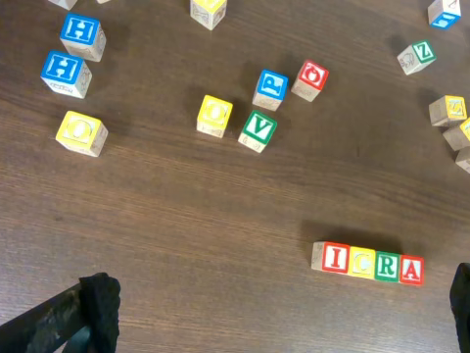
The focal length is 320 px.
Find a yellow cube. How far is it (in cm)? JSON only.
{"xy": [214, 112], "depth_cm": 32.9}
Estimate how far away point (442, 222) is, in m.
0.41
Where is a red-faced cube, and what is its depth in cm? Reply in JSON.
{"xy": [312, 75], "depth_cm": 36.8}
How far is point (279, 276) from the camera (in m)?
0.34
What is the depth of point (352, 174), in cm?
38.8
